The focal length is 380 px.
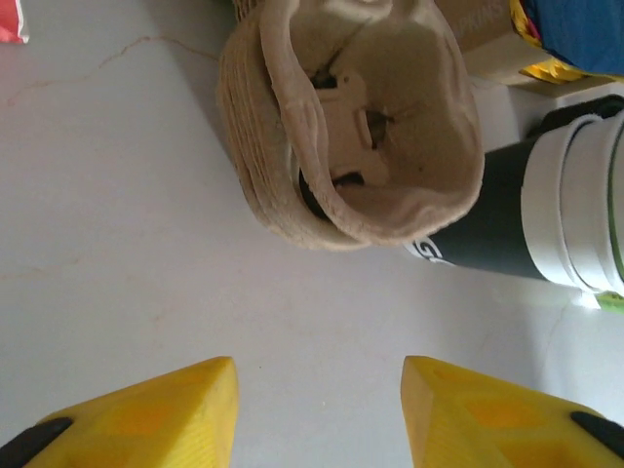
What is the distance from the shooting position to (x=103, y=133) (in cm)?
16.3

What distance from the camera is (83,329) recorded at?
158 millimetres

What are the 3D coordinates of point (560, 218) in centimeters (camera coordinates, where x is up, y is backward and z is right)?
(0.6, -16.6, 10.8)

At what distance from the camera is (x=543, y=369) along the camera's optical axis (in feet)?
1.238

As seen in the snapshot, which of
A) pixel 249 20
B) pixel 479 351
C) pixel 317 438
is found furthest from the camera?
pixel 479 351

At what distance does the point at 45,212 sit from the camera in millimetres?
151

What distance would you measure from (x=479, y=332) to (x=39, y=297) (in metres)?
0.302

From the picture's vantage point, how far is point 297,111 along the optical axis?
0.397 ft

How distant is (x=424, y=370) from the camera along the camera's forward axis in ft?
0.266

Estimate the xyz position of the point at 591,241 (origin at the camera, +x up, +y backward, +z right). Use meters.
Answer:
(-0.003, -0.158, 0.116)

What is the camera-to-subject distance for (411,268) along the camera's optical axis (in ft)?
0.889

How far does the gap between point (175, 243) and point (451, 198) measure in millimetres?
127

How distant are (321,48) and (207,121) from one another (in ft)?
0.220

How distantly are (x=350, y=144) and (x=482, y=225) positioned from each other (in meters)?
0.083

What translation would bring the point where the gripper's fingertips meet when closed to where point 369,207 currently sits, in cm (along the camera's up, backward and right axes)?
(4.5, -5.9, 2.1)

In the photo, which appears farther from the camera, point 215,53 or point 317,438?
point 317,438

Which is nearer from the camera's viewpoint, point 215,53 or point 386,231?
point 386,231

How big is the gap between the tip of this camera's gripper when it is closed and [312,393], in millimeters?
141

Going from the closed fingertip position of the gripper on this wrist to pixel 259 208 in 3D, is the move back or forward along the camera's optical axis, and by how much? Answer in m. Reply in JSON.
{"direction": "forward", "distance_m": 0.063}

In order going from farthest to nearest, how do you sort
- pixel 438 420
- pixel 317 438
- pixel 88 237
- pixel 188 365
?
1. pixel 317 438
2. pixel 188 365
3. pixel 88 237
4. pixel 438 420

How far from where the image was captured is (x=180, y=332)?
181mm

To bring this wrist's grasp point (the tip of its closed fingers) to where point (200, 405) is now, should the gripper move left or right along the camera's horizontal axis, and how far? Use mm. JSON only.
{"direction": "left", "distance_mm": 22}

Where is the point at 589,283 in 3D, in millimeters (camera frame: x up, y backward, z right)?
(-23, -174, 127)

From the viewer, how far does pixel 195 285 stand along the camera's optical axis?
0.185m

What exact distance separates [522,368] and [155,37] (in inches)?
15.24

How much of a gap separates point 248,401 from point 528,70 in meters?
0.321

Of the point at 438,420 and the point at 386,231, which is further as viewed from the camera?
the point at 386,231
